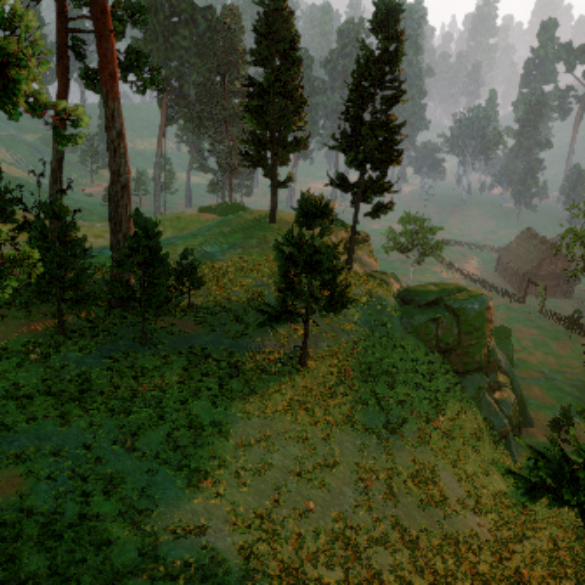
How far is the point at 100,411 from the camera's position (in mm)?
22049

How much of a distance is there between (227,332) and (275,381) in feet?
15.0

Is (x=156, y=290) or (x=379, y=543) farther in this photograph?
(x=156, y=290)

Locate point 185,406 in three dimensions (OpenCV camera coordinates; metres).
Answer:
(-4.47, 4.89, 23.44)

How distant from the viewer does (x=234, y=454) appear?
72.5 feet

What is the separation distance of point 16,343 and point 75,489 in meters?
8.93

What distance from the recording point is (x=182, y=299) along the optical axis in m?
33.9

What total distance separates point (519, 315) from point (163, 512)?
205 feet

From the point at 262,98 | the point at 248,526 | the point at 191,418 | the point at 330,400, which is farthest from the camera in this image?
the point at 262,98

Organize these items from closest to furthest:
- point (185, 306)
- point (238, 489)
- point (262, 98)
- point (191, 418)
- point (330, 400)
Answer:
point (238, 489), point (191, 418), point (330, 400), point (185, 306), point (262, 98)

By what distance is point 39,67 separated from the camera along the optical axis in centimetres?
980

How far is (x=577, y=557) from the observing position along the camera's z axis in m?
25.5

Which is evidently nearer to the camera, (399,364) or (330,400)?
(330,400)

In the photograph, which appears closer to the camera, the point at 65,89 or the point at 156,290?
the point at 156,290

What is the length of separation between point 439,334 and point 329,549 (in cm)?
1715

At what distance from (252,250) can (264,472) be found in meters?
21.5

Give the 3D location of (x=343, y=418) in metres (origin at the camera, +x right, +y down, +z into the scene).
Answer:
(2.48, 6.17, 26.45)

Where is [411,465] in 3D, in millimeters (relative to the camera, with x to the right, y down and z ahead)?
(5923, 8656, 26701)

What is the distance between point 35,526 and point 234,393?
386 inches

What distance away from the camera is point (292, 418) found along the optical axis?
82.2ft

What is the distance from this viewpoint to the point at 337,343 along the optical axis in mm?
31202

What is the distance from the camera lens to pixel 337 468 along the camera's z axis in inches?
936

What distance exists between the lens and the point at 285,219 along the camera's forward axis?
151 ft
